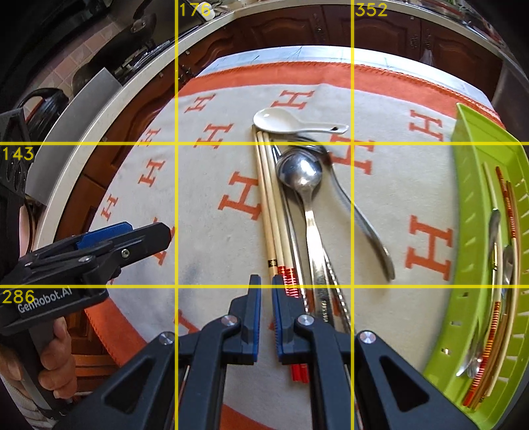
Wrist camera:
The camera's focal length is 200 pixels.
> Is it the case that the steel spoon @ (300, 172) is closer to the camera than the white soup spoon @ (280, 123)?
Yes.
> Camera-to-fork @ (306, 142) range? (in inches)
7.3 inches.
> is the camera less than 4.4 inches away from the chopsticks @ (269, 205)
No.
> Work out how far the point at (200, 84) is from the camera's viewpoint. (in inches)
13.1 inches.
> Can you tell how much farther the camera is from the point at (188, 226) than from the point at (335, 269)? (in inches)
2.2 inches.
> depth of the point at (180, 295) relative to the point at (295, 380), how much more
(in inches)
2.3 inches.
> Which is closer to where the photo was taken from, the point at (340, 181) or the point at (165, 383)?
The point at (165, 383).
